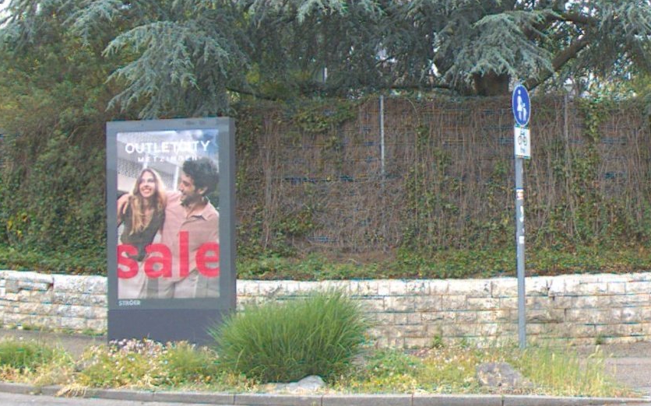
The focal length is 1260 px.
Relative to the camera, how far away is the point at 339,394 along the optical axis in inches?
440

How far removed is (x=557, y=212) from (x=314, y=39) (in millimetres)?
4780

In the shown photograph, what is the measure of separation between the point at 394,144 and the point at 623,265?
11.4 feet

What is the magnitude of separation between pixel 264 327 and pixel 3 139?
9.32 metres

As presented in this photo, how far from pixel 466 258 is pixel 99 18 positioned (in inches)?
223

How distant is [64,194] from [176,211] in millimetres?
5635

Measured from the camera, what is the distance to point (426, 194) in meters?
17.0

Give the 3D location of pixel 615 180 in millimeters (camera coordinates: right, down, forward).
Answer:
(3999, -301, 17072)

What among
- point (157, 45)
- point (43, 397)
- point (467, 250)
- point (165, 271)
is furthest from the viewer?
point (467, 250)

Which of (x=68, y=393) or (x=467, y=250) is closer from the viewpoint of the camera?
(x=68, y=393)

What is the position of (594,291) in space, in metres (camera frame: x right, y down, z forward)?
(3.43, 1.08, 15.84)

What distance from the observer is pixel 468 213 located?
55.7 ft

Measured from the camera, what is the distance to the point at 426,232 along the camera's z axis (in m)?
17.0

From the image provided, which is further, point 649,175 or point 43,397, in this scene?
point 649,175

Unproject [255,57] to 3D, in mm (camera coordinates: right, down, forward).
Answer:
(-985, -1980, 18130)

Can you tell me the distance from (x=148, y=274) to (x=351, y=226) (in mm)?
4168

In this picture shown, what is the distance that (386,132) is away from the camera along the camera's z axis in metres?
17.1

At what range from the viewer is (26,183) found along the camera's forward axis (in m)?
19.3

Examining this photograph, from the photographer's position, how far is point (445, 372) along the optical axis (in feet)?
38.6

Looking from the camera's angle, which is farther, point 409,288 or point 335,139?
point 335,139

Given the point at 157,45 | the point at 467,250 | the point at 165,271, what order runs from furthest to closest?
the point at 467,250 → the point at 157,45 → the point at 165,271

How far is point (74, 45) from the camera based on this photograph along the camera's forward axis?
17.2 m

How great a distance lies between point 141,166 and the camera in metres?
13.8
